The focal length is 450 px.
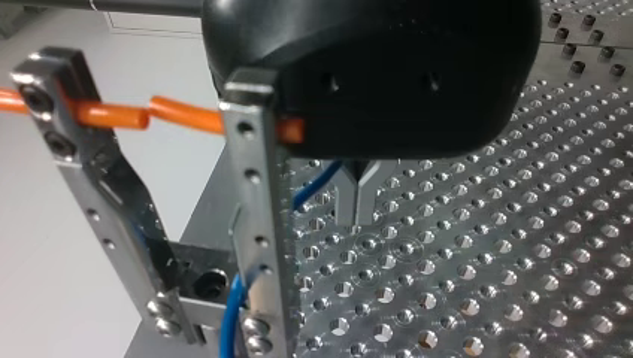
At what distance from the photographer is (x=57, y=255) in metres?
1.003

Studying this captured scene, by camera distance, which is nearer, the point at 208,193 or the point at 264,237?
the point at 264,237

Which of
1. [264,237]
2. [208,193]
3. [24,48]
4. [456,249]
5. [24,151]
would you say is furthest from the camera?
[24,48]

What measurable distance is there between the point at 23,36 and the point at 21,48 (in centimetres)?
9.8

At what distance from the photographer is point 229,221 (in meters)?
0.256

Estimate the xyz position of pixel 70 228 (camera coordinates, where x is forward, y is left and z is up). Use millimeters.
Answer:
(1056, 581, -83)

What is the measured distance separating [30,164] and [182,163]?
38.9 centimetres

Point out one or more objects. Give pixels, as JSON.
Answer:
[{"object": "orange cable", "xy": [112, 114]}]

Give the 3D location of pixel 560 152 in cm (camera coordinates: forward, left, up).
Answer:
(29.7, -15.6, 2.6)

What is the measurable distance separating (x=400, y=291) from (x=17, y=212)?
1164mm

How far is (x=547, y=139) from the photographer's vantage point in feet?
1.014

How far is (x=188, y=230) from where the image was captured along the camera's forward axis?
0.824ft

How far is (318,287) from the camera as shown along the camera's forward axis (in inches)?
8.87

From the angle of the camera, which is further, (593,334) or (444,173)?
(444,173)

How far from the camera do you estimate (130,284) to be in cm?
8.2

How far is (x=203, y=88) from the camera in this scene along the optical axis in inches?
58.83

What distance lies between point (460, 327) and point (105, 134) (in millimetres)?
188

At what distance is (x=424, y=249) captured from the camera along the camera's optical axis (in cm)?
24.1
